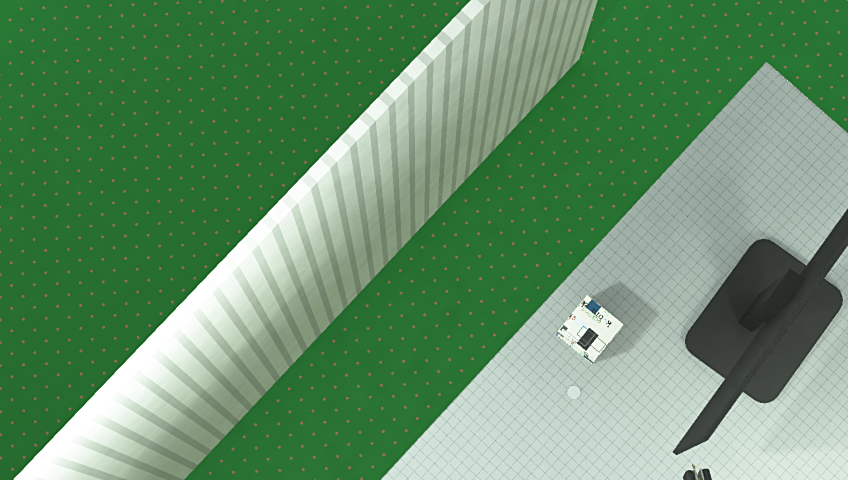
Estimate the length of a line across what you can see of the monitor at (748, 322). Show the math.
Actual span ≈ 16.9 cm
Edges: (713, 297), (802, 361)
Span in the image = √((802 − 713)² + (361 − 297)²) = 110 px
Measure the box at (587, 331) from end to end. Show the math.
Actual span ≈ 7.5 cm
Edges: (574, 348), (605, 310)
Span in the image = √((605 − 574)² + (348 − 310)²) = 49 px
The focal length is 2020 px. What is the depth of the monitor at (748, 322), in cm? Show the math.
Depth = focal length × actual span / span in the image = 2020 × 16.9 / 110 = 310.3 cm
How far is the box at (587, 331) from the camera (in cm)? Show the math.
Depth = focal length × actual span / span in the image = 2020 × 7.5 / 49 = 309.2 cm
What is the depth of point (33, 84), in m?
4.074
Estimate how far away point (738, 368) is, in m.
2.902
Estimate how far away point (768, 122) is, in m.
3.203
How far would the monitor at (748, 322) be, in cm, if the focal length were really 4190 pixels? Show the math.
Depth = focal length × actual span / span in the image = 4190 × 16.9 / 110 = 643.7 cm
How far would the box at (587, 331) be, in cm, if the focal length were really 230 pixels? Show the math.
Depth = focal length × actual span / span in the image = 230 × 7.5 / 49 = 35.2 cm
